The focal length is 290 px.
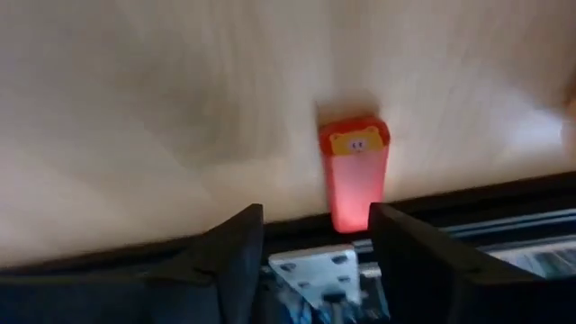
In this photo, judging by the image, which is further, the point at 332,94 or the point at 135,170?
the point at 135,170

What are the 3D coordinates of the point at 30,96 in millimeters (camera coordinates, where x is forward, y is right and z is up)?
(87, -79, 20)

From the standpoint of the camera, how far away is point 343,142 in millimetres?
99

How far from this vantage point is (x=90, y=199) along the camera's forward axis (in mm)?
132

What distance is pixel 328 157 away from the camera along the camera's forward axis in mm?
101

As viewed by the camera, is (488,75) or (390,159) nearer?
(488,75)

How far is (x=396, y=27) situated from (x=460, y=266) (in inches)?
2.42

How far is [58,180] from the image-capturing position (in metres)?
0.120

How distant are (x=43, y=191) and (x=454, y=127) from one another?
173 millimetres

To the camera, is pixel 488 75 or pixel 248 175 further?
pixel 248 175

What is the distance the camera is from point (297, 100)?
0.314 feet

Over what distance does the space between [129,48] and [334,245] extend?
0.128 m

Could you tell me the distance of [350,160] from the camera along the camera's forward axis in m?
0.102

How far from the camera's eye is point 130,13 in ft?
0.231

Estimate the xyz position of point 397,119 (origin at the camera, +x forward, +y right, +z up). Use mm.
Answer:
(106, 39, 16)

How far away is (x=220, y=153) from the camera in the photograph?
11.4 cm

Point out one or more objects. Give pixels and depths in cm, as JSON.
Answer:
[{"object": "red block", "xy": [353, 175], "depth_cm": 10.9}]

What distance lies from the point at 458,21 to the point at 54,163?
146 mm
